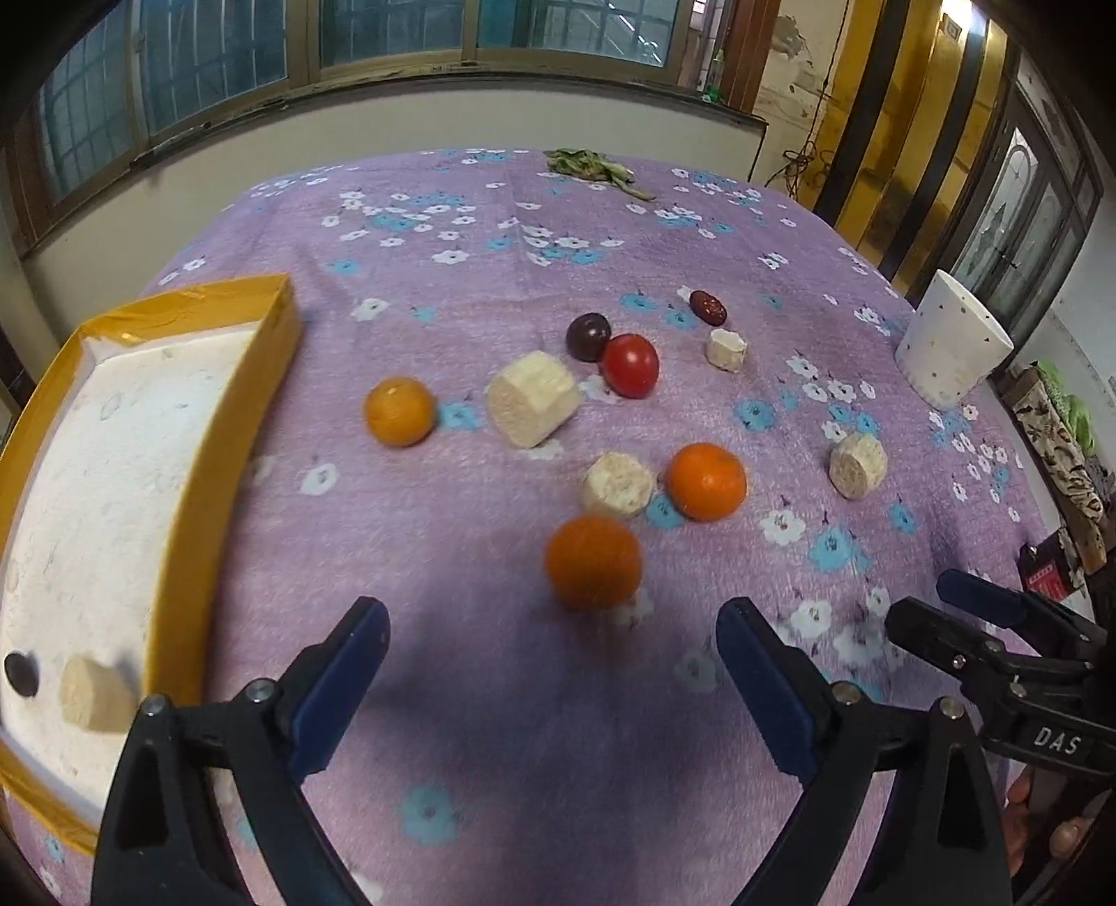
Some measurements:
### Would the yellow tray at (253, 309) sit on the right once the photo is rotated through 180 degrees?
yes

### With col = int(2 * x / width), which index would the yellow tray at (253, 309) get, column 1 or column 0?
column 0

